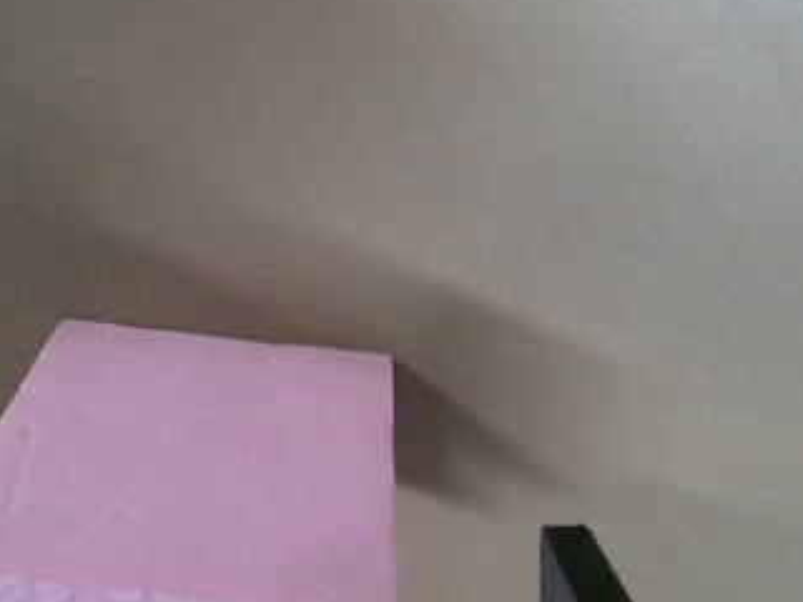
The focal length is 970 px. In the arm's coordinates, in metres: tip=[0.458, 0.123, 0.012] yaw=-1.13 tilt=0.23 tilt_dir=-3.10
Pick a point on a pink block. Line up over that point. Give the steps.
Pink block: at (151, 578)
Where the gripper would land: (258, 540)
Gap right in the picture ≈ -0.007 m
Gap up in the picture ≈ 0.028 m (measured in the arm's xy plane; from this camera angle, the point appears below the landing spot)
Picture right, in the arm's axes = (cos(yaw), sin(yaw)) = (cos(-1.13), sin(-1.13)) = (0.427, -0.904)
Picture up, in the arm's axes = (-sin(yaw), cos(yaw)) = (0.904, 0.427)
Move = gap right * picture right + gap up * picture up = -0.007 * (0.427, -0.904) + 0.028 * (0.904, 0.427) = (0.022, 0.018) m
Goal = tip + move = (0.458, 0.123) + (0.022, 0.018) = (0.480, 0.141) m
Length of the move = sqrt(0.022^2 + 0.018^2) = 0.028 m
Lined up already (within 0.02 m)? 0.028 >= 0.02, so no
